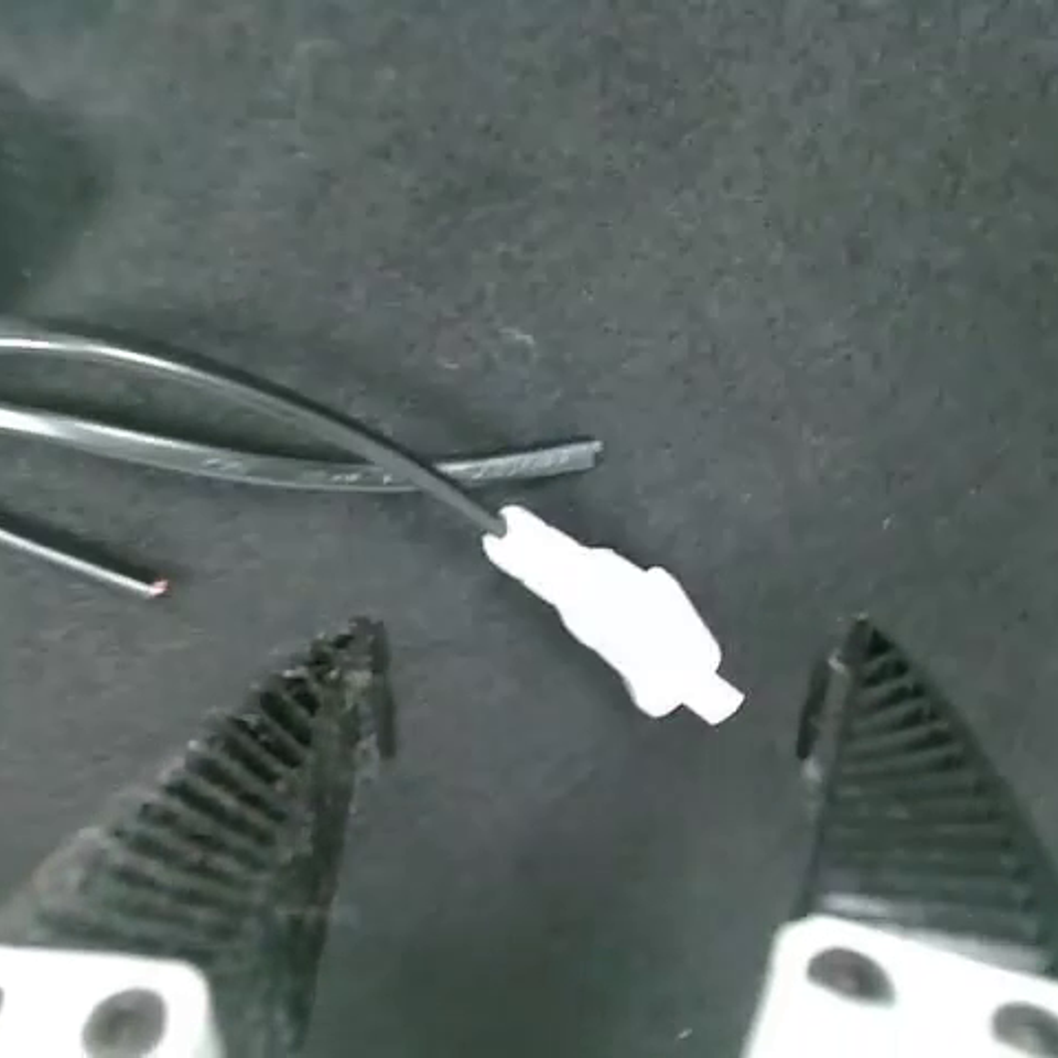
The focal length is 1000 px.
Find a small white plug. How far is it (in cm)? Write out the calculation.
Pixel: (627, 611)
Edge pixels: (584, 643), (659, 569)
Apparent size = √((659 − 584)² + (643 − 569)²) = 105 px
Actual size ≈ 1.8 cm
Depth = focal length × actual size / apparent size = 1000 × 1.8 / 105 = 17.1 cm
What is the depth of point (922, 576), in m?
0.18
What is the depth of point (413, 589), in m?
0.17
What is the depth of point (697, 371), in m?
0.16
